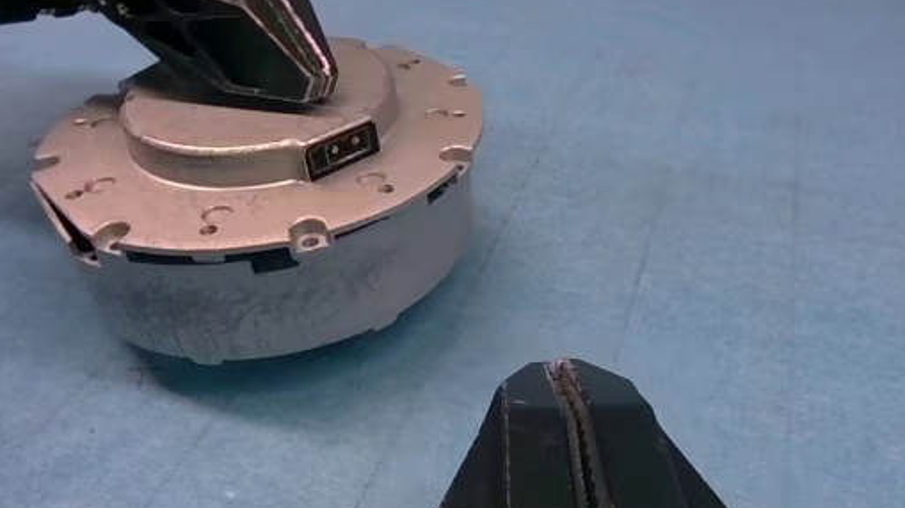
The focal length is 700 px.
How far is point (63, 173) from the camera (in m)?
0.14
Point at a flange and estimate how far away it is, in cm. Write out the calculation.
Position in the image: (230, 233)
Opposite edges: (60, 236), (469, 171)
Apparent size = sqrt((469 - 60)^2 + (236 - 171)^2) = 414 px
Physical size: about 8.1 cm
Distance = focal length * physical size / apparent size = 700 * 8.1 / 414 = 13.7 cm
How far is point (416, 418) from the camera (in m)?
0.15
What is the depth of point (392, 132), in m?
0.15
